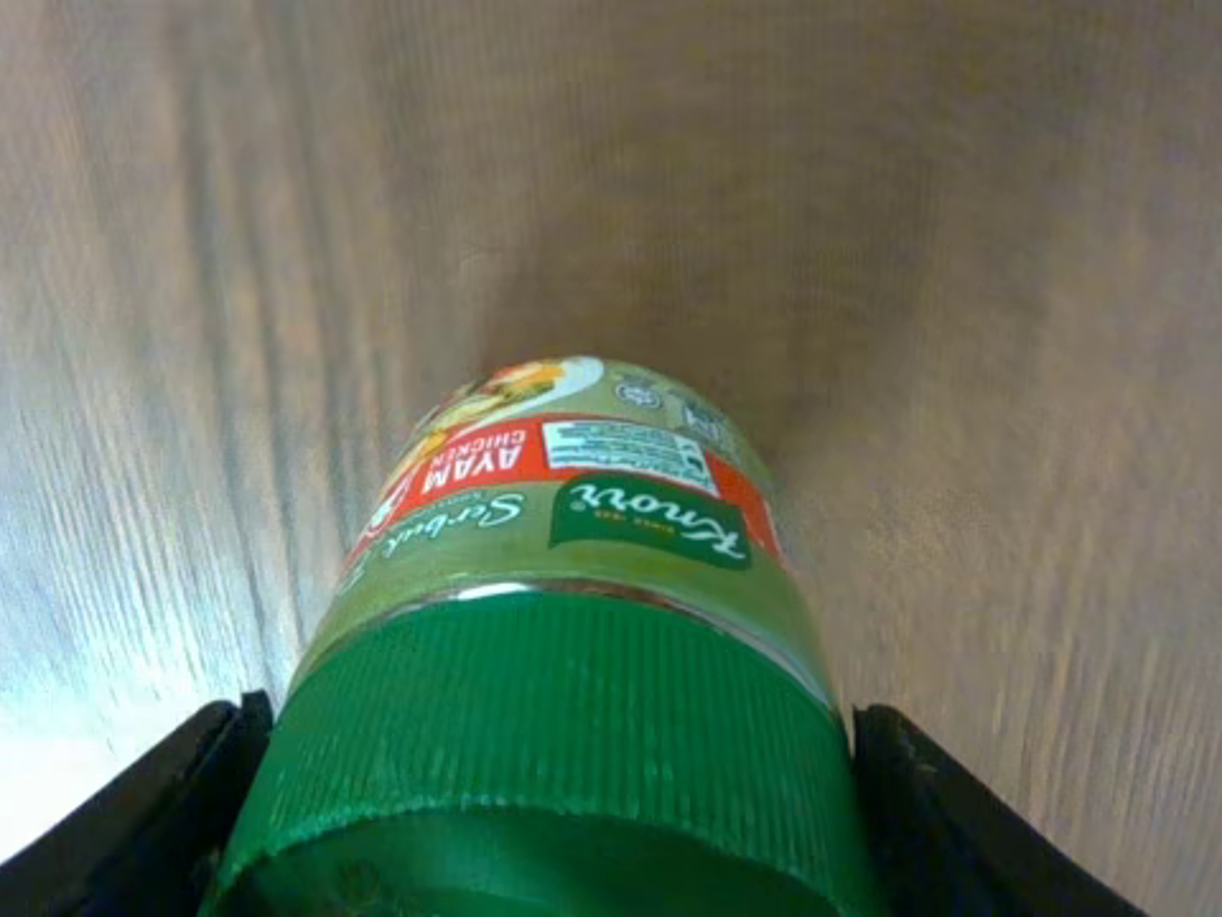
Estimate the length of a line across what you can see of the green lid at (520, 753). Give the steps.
True size ≈ 5.4 cm
Opposite edges: (268, 753), (846, 753)
Size in the image = 846 − 268 = 578 px
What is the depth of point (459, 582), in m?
0.079
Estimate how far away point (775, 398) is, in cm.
16.4
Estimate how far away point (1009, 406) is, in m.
0.166
